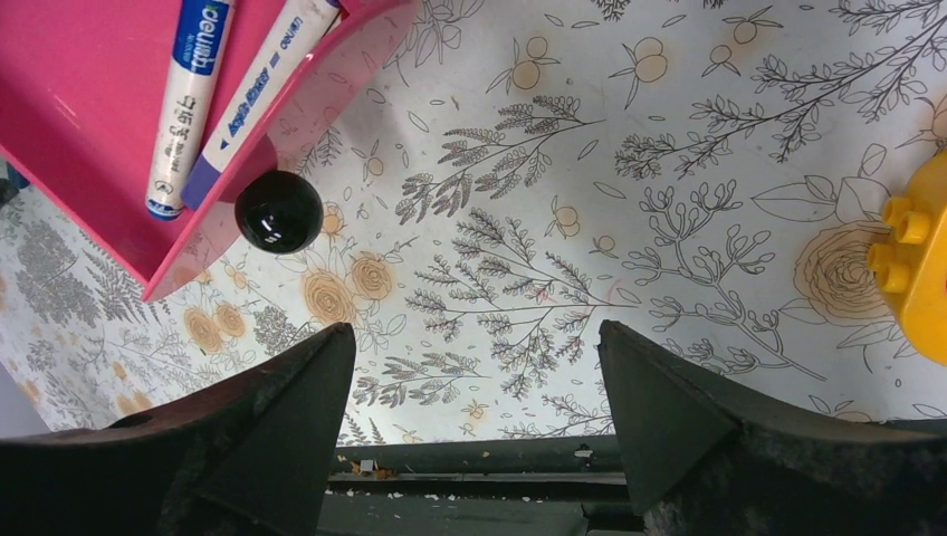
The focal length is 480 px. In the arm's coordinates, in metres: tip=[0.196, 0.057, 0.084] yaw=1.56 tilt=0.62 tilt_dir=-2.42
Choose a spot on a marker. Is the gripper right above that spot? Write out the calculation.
Marker: at (185, 125)
Where the gripper would land: (555, 245)
Error right in the image ≈ -0.121 m
Error up in the image ≈ 0.056 m
Image right, in the arm's axes = (cos(yaw), sin(yaw)) = (cos(1.56), sin(1.56)) = (0.011, 1.000)
Image up, in the arm's axes = (-sin(yaw), cos(yaw)) = (-1.000, 0.011)
Move = error right · image right + error up · image up = -0.121 · (0.011, 1.000) + 0.056 · (-1.000, 0.011) = (-0.057, -0.120) m
New position = tip + move = (0.196, 0.057) + (-0.057, -0.120) = (0.139, -0.063) m
Length of the move = √((-0.057)² + (-0.120)²) = 0.133 m
Lined up (within 0.02 m)? 0.133 ≥ 0.02, so no
